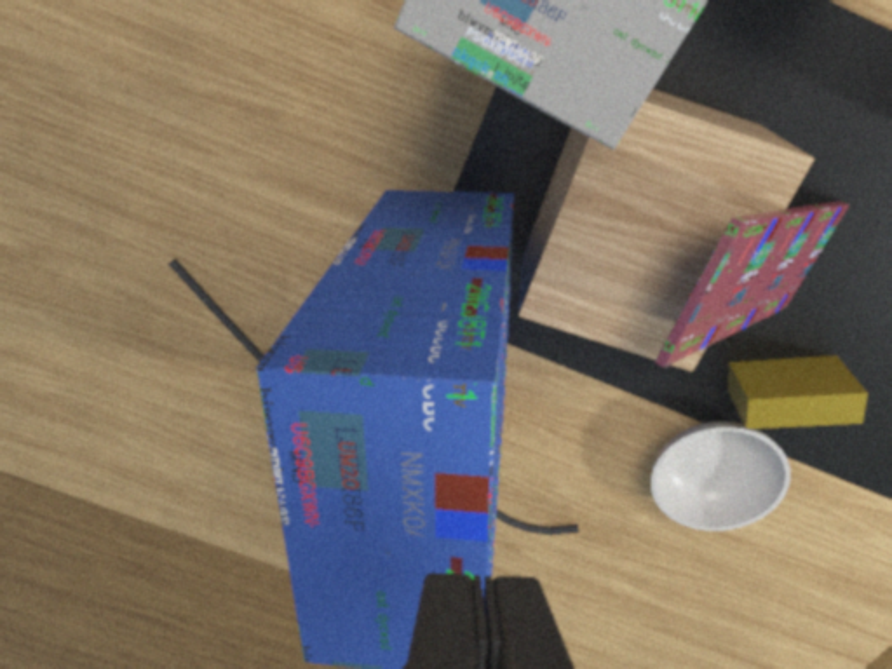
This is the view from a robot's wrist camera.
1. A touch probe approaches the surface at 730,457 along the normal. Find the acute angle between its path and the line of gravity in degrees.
0 degrees
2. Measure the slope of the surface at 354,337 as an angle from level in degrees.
90 degrees
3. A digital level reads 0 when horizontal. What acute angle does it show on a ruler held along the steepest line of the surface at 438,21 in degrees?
0 degrees
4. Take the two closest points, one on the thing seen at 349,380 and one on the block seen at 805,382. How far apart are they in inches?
6.0 inches
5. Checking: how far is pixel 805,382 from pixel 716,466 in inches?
3.9 inches
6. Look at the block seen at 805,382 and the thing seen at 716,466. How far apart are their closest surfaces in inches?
0.4 inches
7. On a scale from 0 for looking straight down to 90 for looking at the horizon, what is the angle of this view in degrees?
29 degrees
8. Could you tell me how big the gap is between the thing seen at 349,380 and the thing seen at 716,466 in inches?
4.4 inches
